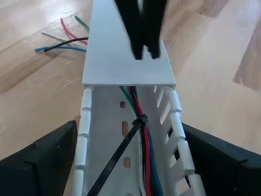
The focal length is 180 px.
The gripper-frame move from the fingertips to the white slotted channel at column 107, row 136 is 0.5 inches left, 0.5 inches down and 0.4 inches forward.
